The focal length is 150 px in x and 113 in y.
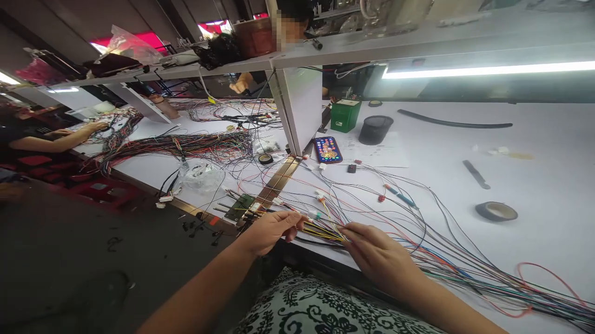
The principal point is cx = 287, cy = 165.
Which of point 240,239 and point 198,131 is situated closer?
point 240,239

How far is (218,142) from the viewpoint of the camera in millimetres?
669

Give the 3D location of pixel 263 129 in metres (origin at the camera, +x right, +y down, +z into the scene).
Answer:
(-0.115, -0.231, 0.708)

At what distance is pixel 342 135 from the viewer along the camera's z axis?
598mm

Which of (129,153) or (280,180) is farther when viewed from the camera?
(129,153)

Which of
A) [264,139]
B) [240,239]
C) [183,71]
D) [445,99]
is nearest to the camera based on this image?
[240,239]

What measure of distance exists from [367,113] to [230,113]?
0.763 m

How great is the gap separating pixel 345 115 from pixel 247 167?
0.441 meters

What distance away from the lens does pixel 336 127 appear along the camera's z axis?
613mm

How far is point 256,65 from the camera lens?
0.953ft

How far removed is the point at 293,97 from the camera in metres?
0.345

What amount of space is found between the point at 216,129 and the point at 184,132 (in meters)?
0.239

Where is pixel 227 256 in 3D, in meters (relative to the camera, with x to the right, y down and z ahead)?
(-0.098, 0.199, 0.243)

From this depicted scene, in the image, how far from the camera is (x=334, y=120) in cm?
57.8

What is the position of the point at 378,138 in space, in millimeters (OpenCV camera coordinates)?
(312, -126, 504)

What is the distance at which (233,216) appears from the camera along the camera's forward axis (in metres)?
0.421

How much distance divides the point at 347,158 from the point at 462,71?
321 mm

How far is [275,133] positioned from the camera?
0.664 m

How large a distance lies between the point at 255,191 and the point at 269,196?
0.059 metres

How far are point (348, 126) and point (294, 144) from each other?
0.259 meters

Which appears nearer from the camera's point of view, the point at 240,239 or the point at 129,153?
the point at 240,239

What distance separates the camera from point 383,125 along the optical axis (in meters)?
0.482

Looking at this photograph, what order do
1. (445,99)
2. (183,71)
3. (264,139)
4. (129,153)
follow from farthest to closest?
1. (445,99)
2. (129,153)
3. (264,139)
4. (183,71)
